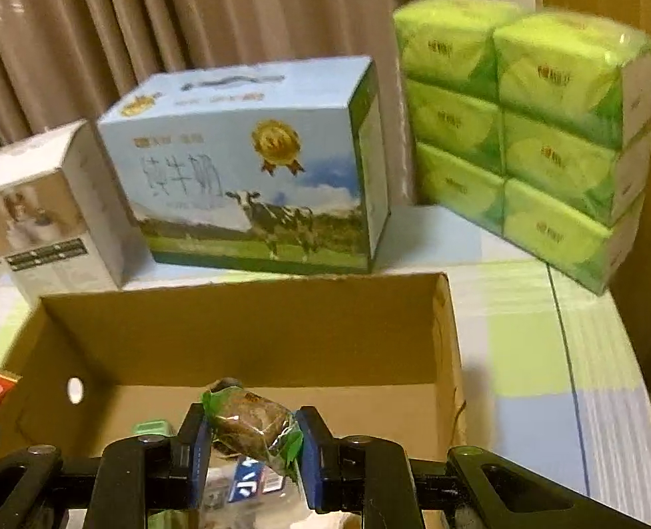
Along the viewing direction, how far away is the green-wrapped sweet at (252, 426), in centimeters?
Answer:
Along the camera's viewing axis, the green-wrapped sweet at (252, 426) is 11.9 centimeters out.
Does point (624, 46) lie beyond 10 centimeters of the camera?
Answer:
Yes
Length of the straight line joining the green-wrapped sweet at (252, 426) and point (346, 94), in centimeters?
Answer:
The distance of the green-wrapped sweet at (252, 426) from point (346, 94) is about 34.6 centimeters.
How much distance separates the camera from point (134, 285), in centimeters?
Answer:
The depth of point (134, 285) is 57.0 centimeters.
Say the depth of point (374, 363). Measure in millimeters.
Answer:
Measured from the camera, point (374, 363) is 399 millimeters away.
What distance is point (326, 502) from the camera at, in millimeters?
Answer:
Point (326, 502) sits 96 millimeters from the camera.
